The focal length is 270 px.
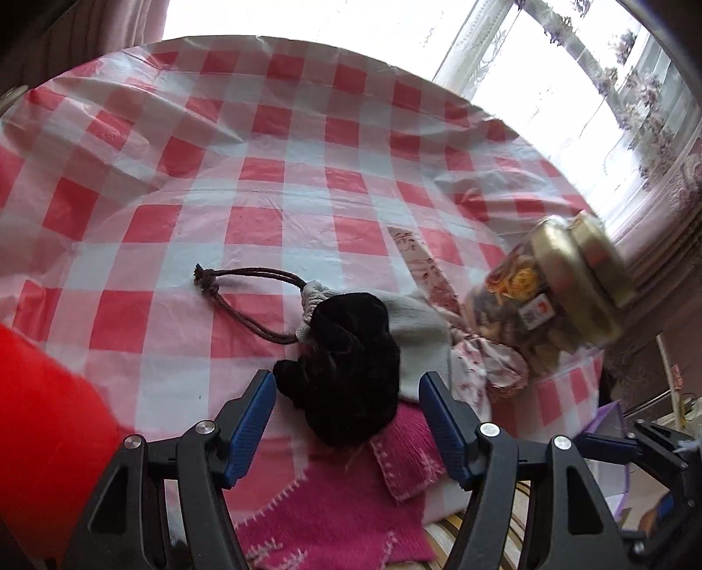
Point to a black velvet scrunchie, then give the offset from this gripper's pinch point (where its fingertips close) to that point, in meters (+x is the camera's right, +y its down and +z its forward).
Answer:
[351,372], offset (0.003, 0.005, 0.019)

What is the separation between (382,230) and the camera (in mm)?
304

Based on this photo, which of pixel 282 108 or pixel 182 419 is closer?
pixel 182 419

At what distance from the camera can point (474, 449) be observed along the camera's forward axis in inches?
2.59

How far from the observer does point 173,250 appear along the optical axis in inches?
8.14

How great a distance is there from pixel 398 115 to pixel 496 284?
354mm

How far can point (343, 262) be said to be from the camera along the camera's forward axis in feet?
0.850

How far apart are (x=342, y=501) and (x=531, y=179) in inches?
22.11

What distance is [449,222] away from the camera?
0.365m

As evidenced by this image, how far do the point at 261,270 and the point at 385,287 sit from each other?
11.8cm

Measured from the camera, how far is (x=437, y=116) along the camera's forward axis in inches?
15.88

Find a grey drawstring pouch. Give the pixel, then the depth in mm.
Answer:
(416, 334), 208 mm

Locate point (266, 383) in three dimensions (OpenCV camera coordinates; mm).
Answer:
(-33, 34, 104)

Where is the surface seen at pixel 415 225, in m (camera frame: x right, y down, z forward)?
(0.089, -0.098, 0.329)

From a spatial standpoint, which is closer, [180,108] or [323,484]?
[323,484]

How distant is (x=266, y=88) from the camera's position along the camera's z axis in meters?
0.311

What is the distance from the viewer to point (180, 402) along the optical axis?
0.488 feet

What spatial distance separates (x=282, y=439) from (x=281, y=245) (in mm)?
170

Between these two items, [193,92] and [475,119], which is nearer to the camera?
[193,92]
